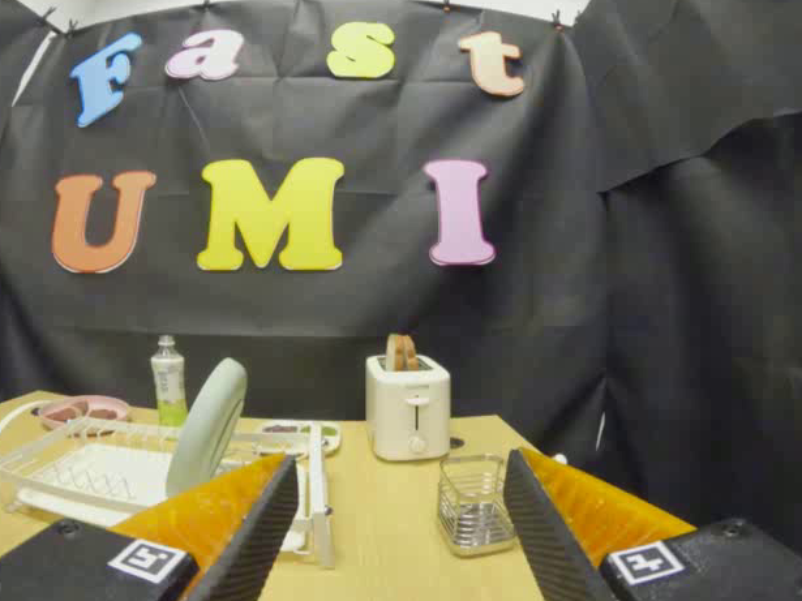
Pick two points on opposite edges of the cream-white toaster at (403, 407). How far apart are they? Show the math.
Real size ~ 12.9 cm
Edges: (365, 407), (449, 407)
Size in the image = 449 - 365 = 84 px
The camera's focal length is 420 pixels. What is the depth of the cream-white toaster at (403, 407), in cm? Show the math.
Depth = focal length * real size / size in the image = 420 * 12.9 / 84 = 64.5 cm
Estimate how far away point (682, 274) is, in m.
0.765
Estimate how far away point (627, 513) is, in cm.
8.8
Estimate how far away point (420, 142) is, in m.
1.021
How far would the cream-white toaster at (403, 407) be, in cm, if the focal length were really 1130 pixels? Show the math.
Depth = focal length * real size / size in the image = 1130 * 12.9 / 84 = 173.5 cm
